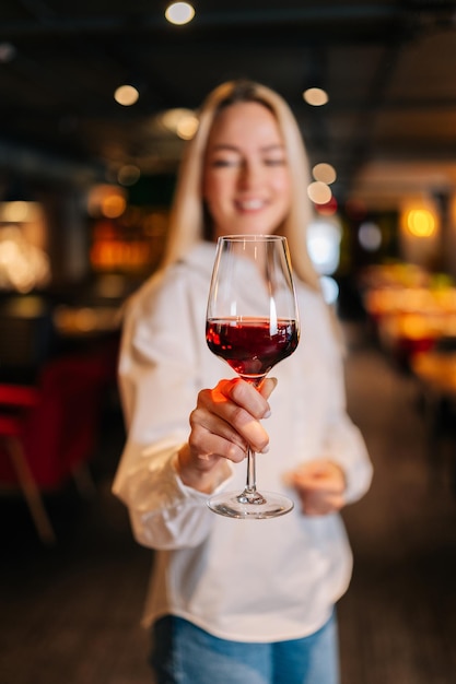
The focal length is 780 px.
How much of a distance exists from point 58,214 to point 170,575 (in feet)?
48.4

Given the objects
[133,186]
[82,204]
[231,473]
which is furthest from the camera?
[82,204]

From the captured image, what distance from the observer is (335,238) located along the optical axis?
27.3 metres

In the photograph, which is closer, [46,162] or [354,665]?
[354,665]

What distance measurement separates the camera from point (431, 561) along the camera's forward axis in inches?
166

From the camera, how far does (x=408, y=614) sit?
360 centimetres

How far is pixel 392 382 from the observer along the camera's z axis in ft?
33.1

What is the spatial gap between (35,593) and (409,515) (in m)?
2.35

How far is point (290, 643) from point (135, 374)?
533 millimetres

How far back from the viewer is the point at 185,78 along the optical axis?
7.23 metres

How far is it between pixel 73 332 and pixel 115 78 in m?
2.42

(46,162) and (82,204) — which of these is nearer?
(46,162)

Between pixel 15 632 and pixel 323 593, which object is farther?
pixel 15 632

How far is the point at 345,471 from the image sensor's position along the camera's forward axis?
4.64 ft

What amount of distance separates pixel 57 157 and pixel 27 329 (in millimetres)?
8256

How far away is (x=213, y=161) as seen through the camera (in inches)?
48.9

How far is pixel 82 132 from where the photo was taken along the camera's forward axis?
1121 cm

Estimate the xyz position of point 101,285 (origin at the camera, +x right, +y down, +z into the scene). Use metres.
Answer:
(-1.89, -0.84, 11.58)

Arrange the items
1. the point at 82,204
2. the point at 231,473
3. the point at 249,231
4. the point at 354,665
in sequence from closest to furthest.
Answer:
the point at 231,473, the point at 249,231, the point at 354,665, the point at 82,204

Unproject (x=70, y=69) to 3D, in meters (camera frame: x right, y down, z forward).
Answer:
(-1.42, -2.47, 7.03)

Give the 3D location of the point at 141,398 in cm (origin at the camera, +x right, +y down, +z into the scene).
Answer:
(-13, 9, 120)

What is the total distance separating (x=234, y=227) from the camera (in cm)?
125

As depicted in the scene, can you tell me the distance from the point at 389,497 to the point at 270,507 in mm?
4694
